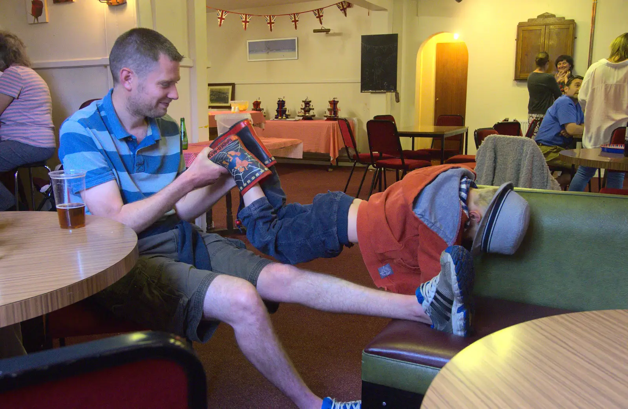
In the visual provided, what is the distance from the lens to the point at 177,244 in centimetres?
162

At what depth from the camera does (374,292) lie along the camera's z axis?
1.54m

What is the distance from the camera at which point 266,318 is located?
1.41 meters

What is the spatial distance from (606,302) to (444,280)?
569 mm

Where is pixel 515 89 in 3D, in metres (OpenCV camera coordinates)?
(2.93, -1.67, 7.43)

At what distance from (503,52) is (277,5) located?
3.78 metres

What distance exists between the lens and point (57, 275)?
0.91 meters

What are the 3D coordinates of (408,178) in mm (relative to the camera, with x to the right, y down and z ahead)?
(307, -86, 1664)

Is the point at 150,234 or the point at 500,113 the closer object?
the point at 150,234

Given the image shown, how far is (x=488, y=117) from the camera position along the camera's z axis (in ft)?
25.3

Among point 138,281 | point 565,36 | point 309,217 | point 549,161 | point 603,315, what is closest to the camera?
point 603,315

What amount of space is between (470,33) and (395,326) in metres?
7.19

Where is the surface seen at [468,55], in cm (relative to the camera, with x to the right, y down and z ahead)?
(257, -248, 852)

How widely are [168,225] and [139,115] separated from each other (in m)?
0.38

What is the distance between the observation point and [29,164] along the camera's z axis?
135 inches

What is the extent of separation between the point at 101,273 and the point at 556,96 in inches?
259

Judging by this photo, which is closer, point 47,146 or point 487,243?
point 487,243

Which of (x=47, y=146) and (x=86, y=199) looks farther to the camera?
(x=47, y=146)

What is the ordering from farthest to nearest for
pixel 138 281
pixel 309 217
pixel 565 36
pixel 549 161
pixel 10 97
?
pixel 565 36, pixel 549 161, pixel 10 97, pixel 309 217, pixel 138 281

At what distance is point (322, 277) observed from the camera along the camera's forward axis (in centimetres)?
161

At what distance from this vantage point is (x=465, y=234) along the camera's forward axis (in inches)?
65.0

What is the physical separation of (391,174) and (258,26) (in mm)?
3751

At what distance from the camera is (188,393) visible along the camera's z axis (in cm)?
47
